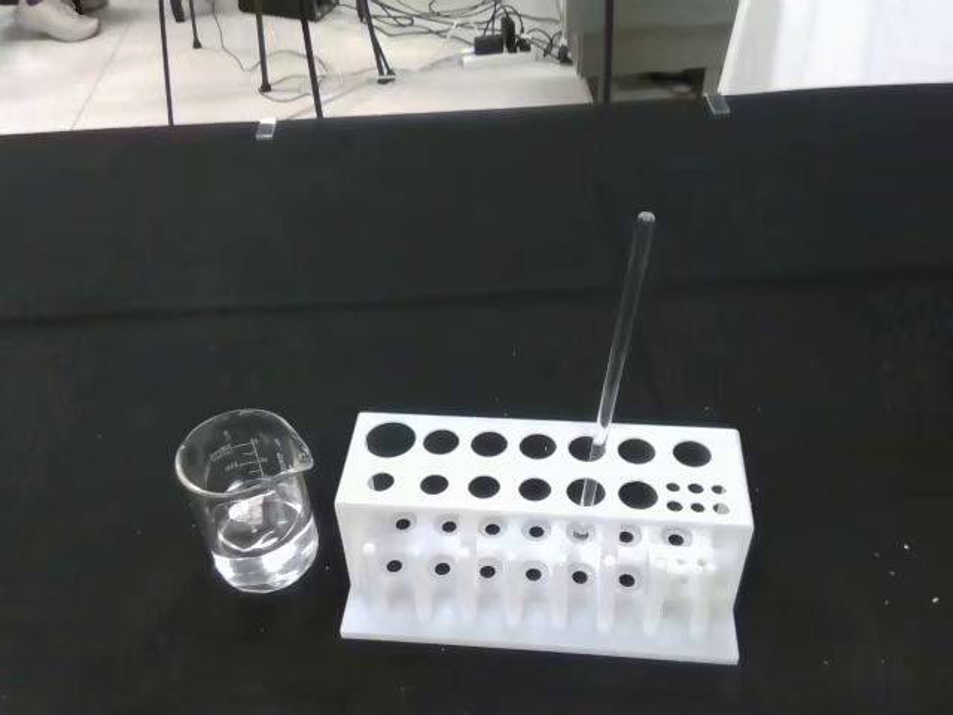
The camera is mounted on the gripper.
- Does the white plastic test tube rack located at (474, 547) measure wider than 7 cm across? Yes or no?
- Yes
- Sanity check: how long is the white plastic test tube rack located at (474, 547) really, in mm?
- 226 mm
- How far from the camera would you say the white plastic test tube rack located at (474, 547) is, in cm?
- 52.0 cm
